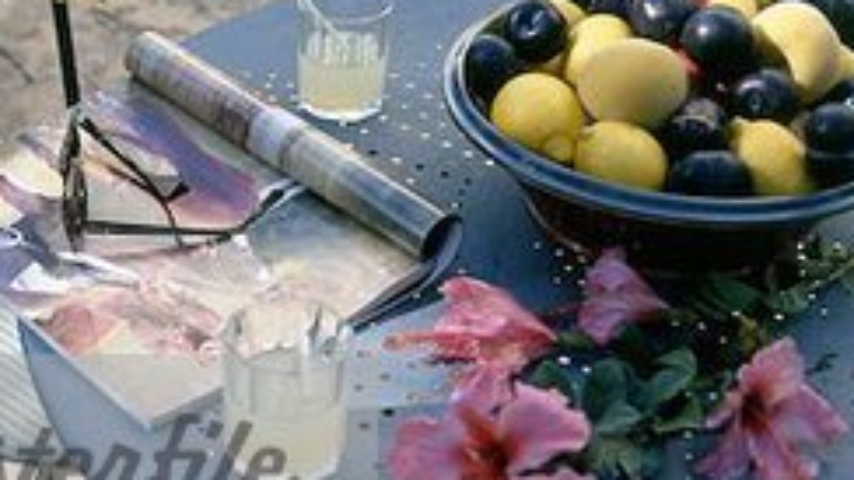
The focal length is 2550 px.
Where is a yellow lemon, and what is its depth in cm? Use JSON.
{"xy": [635, 82], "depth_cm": 176.6}
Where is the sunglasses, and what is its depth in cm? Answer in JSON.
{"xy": [141, 183], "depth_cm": 193.7}
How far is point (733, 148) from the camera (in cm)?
176.4
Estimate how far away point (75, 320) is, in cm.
182.0
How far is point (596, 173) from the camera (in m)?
1.775
